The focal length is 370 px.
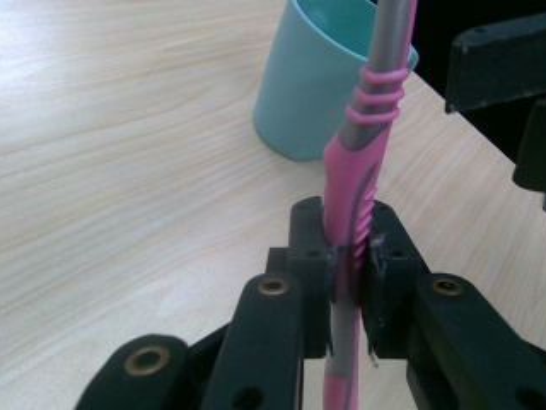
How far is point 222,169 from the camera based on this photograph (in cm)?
25.8

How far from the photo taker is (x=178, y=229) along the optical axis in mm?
222

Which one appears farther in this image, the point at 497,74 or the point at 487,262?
the point at 487,262

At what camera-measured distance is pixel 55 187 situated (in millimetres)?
211

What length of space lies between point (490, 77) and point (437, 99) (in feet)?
1.18

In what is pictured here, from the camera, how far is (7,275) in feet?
0.59

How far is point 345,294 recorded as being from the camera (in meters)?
0.09

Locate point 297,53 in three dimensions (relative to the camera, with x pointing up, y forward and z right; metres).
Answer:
(0.090, 0.221, 0.015)

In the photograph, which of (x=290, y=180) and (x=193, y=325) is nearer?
(x=193, y=325)

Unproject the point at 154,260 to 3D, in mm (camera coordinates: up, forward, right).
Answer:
(-30, 207, -64)

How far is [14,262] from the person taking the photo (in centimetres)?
18.3

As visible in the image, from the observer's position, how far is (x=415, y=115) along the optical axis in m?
0.39

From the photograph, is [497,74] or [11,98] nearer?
[497,74]

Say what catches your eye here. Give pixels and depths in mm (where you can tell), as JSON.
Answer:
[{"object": "toothbrush", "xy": [352, 197]}, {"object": "teal cup", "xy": [318, 77], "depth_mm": 223}]

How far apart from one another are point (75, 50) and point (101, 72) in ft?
0.08

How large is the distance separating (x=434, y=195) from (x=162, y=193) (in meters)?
0.23

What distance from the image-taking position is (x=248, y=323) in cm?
6.1

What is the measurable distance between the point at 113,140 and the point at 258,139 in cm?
10.0
